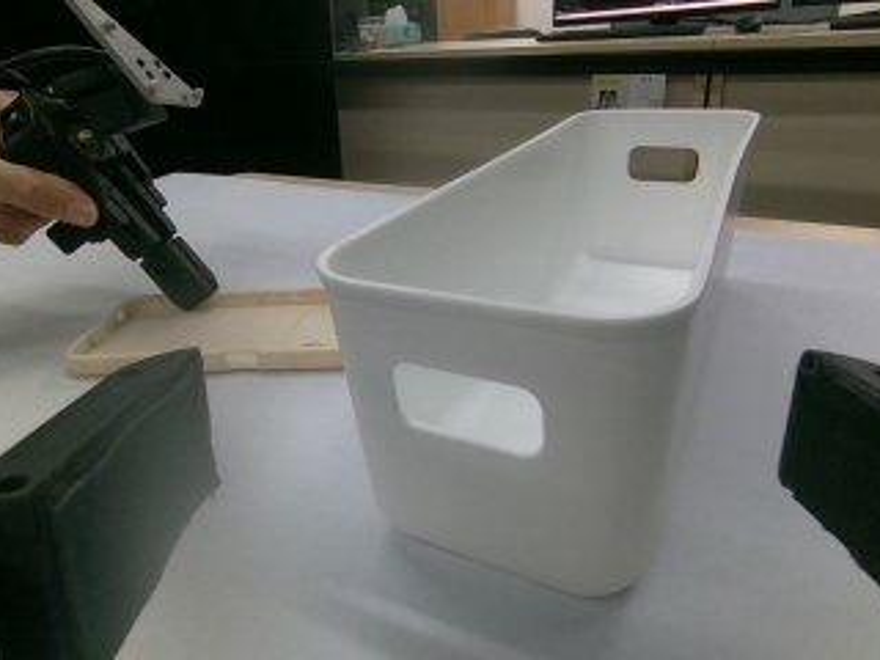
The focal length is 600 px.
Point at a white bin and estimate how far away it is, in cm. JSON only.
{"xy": [545, 342], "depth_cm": 13.0}
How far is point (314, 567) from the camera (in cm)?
19.1
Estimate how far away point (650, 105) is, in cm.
140.7
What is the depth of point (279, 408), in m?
0.272
